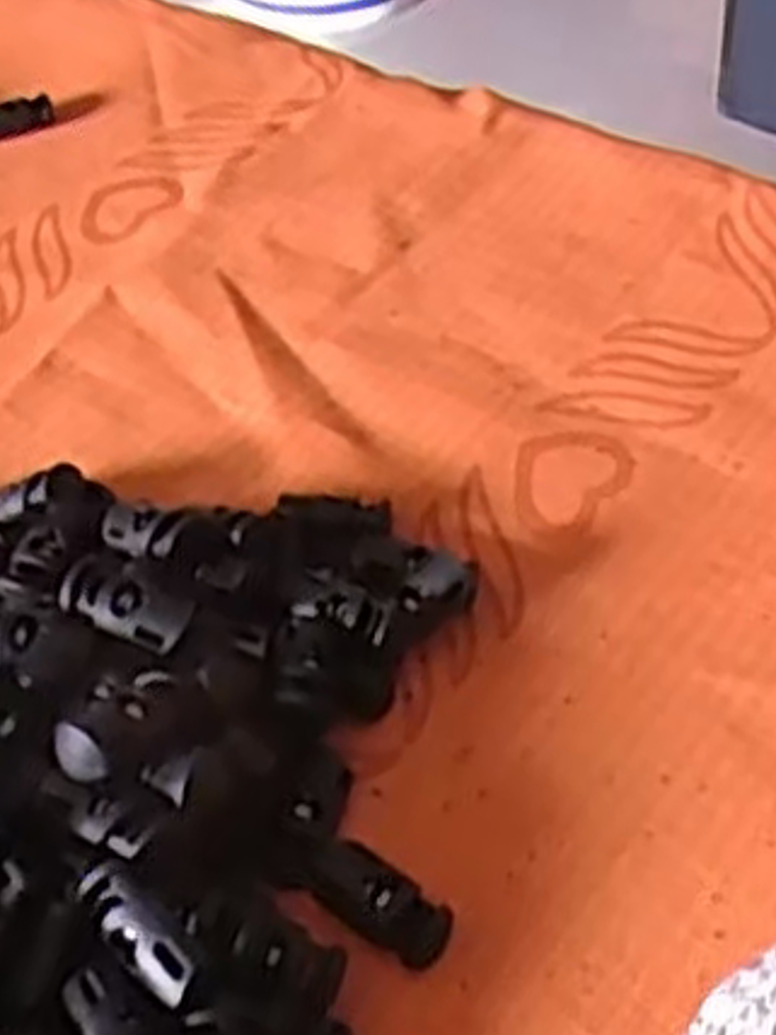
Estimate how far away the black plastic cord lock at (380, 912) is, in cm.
29.6
